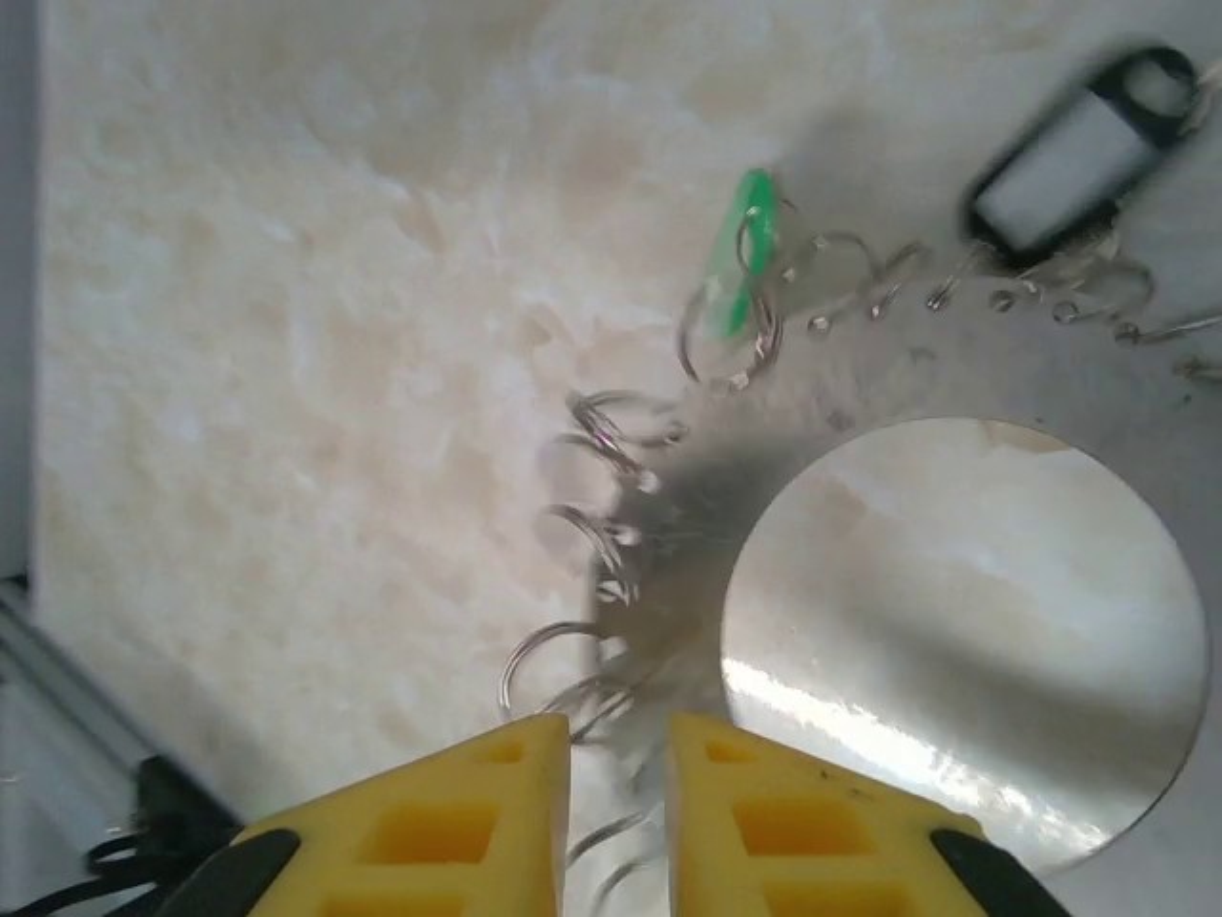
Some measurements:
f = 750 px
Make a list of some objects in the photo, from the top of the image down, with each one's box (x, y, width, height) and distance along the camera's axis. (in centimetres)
- black key tag: [962, 46, 241, 225]; 15.7 cm
- green key tag: [705, 168, 74, 170]; 19.6 cm
- metal key ring: [1018, 227, 103, 65]; 15.8 cm
- metal key ring: [779, 231, 107, 52]; 18.9 cm
- metal key ring: [865, 241, 69, 78]; 17.5 cm
- metal key ring: [924, 243, 65, 68]; 16.8 cm
- metal key ring: [1052, 258, 105, 67]; 15.9 cm
- round metal plate: [594, 279, 628, 638]; 15.3 cm
- metal key ring: [676, 285, 107, 107]; 19.7 cm
- metal key ring: [1172, 355, 50, 29]; 14.9 cm
- metal key ring: [565, 390, 122, 63]; 23.0 cm
- metal key ring: [552, 434, 107, 59]; 22.2 cm
- metal key ring: [540, 504, 96, 81]; 22.7 cm
- metal key ring: [496, 621, 109, 101]; 24.8 cm
- metal key ring: [538, 674, 94, 73]; 23.0 cm
- metal key ring: [565, 810, 84, 57]; 22.9 cm
- metal key ring: [590, 854, 76, 63]; 23.8 cm

